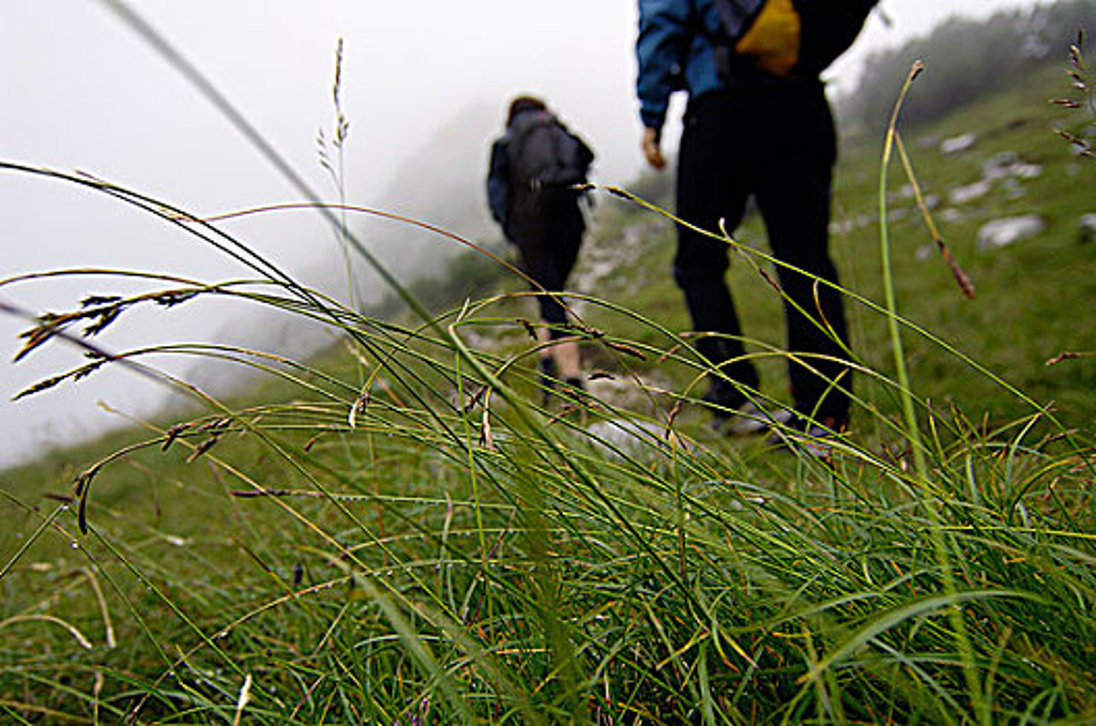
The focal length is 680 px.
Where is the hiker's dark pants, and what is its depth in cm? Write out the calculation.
Position in the image: (791, 220)
Endpoints: (746, 92), (800, 411)
Span in the image = √((800 - 746)² + (411 - 92)²) = 324 px
True span ≈ 94.4 cm
Depth = focal length × true span / span in the image = 680 × 94.4 / 324 = 198.1 cm
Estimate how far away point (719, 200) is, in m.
2.106
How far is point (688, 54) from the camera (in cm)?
208.9
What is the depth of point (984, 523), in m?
0.860
